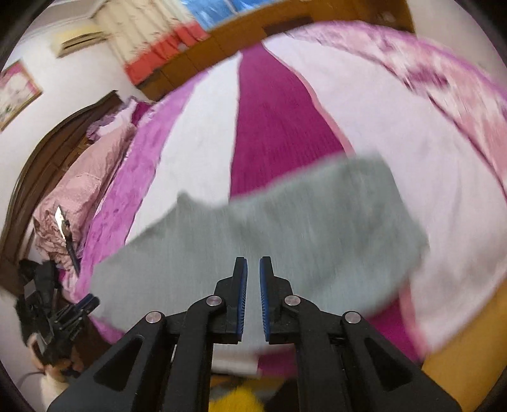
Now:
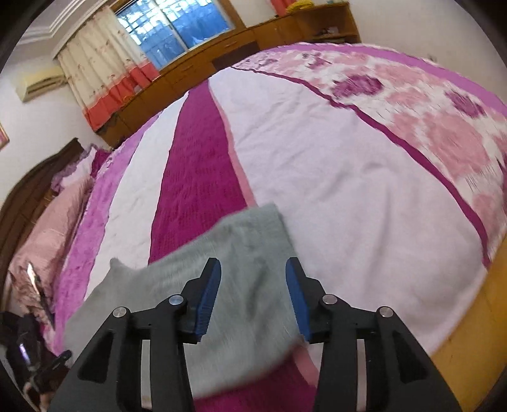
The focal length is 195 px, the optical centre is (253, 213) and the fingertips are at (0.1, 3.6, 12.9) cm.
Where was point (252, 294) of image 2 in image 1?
[368, 234]
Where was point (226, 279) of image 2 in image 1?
[340, 216]
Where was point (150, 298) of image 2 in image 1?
[232, 235]
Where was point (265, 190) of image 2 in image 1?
[361, 142]
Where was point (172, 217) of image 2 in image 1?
[258, 155]
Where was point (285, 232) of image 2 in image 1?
[393, 180]
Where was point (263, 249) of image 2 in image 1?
[378, 193]
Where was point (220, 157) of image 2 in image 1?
[305, 108]
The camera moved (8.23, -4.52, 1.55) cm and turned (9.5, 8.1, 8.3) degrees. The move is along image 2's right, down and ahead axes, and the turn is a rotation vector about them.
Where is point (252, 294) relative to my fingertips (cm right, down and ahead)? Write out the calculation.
Same point in image 1: (368, 234)
Lens distortion: too large to triangulate
Depth by eye ≈ 15.2 cm
Right of the camera ≈ -0.1 cm
Down from the camera ≈ 6.7 cm
From the fingertips = (right, down, depth) - fingertips = (-0.1, 6.7, 15.2) - (0.1, 3.6, 12.9) = (-0.2, 3.1, 2.3) cm
Would the fingertips close on that exact spot? no
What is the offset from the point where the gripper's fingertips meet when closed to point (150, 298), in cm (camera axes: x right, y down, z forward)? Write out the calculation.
Same point in image 1: (232, 235)
Lens distortion: too large to triangulate
Depth by eye ≈ 19.8 cm
Right of the camera ≈ -12.7 cm
Down from the camera ≈ 10.5 cm
From the fingertips = (right, down, depth) - fingertips = (-12.7, 10.5, 19.8) - (0.1, 3.6, 12.9) = (-12.8, 6.9, 6.9) cm
Would the fingertips close on that exact spot? no
